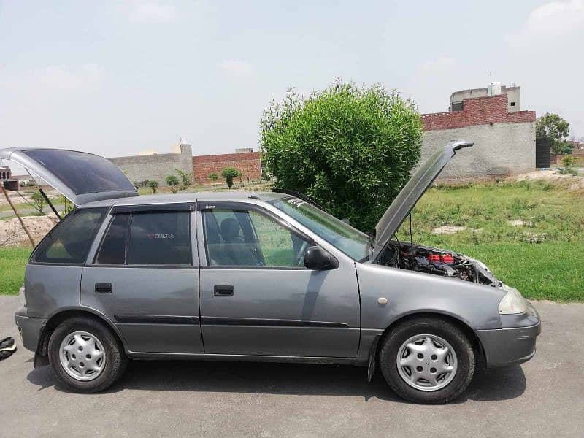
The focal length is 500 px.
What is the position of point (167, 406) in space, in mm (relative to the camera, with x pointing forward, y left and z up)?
(4168, 1028, -1547)

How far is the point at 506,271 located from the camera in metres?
7.94

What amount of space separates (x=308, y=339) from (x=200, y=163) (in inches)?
1839

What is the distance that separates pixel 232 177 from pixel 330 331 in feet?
130

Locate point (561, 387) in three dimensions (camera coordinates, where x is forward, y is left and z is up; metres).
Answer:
(4.21, -2.25, -1.41)

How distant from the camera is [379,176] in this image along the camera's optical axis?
29.8ft

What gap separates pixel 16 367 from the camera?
5230 mm

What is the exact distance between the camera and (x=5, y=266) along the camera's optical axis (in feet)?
34.2

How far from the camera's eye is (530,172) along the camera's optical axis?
25.3 meters

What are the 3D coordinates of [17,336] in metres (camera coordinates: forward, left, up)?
(6.26, 3.41, -1.45)

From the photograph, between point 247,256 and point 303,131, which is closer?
point 247,256

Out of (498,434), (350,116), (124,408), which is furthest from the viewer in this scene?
(350,116)

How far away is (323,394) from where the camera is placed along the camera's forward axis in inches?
169

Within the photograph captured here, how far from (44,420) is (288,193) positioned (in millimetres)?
3189

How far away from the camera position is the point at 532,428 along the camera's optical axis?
3.59 m

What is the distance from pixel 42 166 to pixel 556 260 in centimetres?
782

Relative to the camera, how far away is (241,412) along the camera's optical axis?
4.02m

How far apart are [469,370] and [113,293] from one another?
3021 mm

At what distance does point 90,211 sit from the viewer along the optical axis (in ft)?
15.5

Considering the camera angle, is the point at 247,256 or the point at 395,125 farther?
the point at 395,125

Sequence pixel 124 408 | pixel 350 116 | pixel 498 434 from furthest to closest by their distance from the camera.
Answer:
pixel 350 116, pixel 124 408, pixel 498 434

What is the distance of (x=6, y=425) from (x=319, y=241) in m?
2.85
